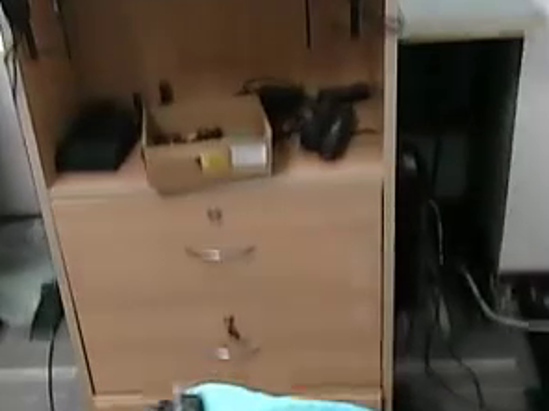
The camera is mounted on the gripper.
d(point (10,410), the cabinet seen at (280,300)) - 0.73 m
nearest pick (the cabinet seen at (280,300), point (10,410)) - the cabinet seen at (280,300)
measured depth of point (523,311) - 1.92 m
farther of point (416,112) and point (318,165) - point (416,112)
